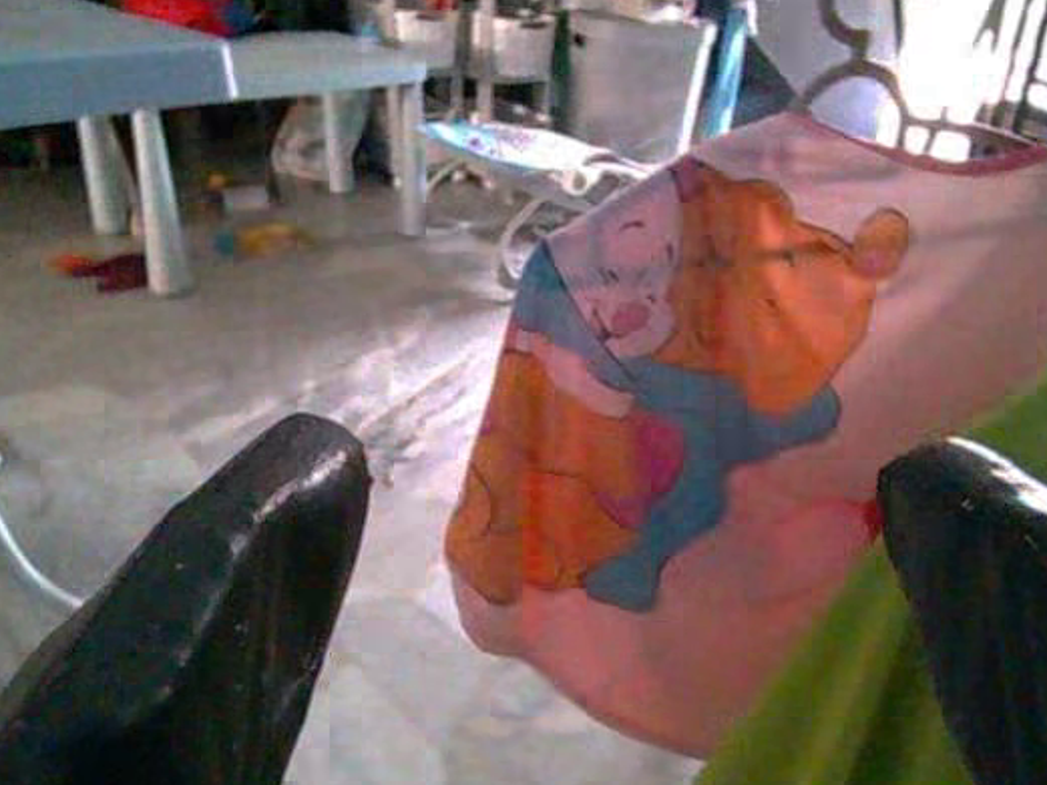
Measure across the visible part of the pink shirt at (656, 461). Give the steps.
Actual size: about 43.7 cm
Edges: (492, 651), (922, 157)
Size in the image = sqrt((922 - 492)^2 + (651 - 157)^2) = 655 px
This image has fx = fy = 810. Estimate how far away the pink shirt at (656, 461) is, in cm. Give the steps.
Distance from the camera = focal length * actual size / size in the image = 810 * 43.7 / 655 = 54.0 cm
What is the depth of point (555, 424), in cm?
52.8
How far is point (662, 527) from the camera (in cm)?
55.1
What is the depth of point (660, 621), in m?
0.57
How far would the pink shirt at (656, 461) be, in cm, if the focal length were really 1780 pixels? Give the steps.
Distance from the camera = focal length * actual size / size in the image = 1780 * 43.7 / 655 = 118.8 cm
